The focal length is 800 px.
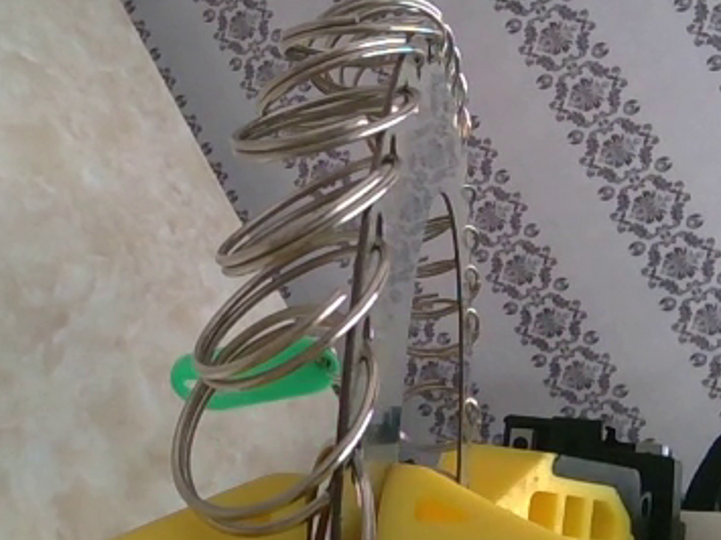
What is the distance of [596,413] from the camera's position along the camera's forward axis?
79.8 centimetres

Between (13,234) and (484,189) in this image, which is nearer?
(13,234)

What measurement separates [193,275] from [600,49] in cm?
41.6

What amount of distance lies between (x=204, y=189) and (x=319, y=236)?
68.7 centimetres

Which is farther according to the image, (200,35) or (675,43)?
(200,35)

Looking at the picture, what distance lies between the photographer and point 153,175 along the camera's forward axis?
68.3 centimetres

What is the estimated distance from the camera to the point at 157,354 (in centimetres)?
58.4

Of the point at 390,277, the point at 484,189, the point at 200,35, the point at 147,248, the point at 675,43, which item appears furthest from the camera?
the point at 200,35

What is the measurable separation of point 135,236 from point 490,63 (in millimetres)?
370

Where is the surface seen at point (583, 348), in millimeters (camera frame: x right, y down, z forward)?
(216, 75, 788)

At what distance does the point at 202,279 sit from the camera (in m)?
0.678

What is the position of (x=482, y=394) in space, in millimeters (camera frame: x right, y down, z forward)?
(123, 126, 827)

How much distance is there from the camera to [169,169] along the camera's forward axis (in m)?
0.710

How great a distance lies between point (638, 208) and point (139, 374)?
47.0 cm

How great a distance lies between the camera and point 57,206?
55.9 centimetres

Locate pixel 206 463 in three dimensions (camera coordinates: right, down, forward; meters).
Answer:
(-0.111, 0.138, 0.577)

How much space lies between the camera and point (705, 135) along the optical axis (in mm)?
712

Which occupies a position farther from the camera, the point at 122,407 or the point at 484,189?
the point at 484,189

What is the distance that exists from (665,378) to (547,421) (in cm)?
53.3

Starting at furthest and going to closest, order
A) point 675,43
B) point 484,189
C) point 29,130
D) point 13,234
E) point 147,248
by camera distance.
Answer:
point 484,189 > point 675,43 > point 147,248 > point 29,130 > point 13,234

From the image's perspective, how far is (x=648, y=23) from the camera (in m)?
0.706

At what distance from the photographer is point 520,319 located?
0.799 meters

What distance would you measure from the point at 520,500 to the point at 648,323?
0.597m
